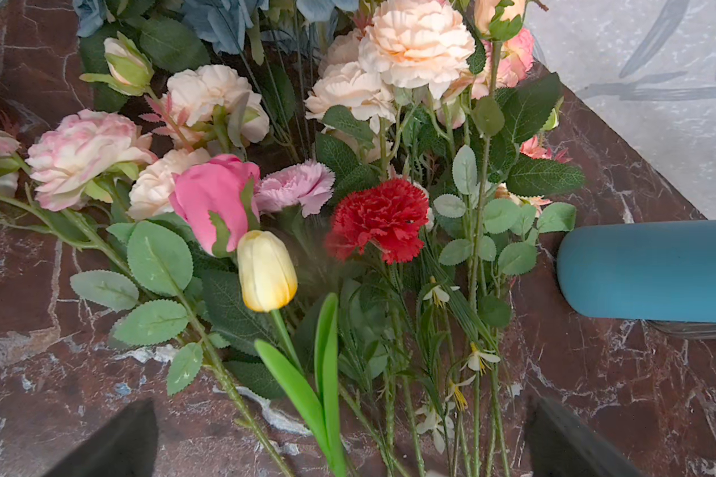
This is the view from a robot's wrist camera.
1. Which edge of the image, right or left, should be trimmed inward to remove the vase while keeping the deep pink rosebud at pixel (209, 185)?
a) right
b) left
a
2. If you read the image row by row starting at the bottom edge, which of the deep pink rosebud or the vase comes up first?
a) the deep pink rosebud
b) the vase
b
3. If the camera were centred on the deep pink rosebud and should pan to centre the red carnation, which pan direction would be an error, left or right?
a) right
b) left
b
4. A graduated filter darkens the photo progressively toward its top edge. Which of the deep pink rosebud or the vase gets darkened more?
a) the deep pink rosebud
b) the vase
a
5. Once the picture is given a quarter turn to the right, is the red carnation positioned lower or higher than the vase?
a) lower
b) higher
b
